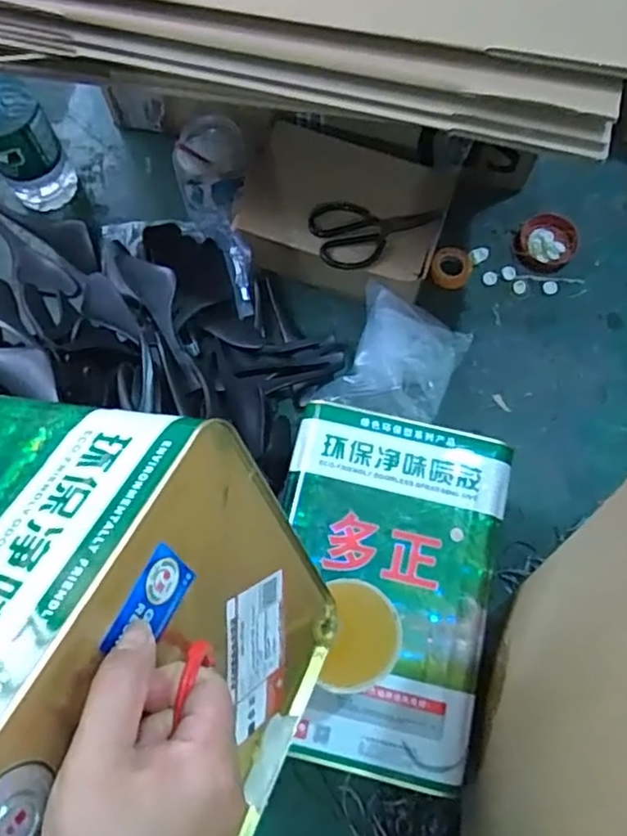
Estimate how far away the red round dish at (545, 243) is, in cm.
101.1
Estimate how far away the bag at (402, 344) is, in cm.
92.0
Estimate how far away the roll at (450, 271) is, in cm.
99.9
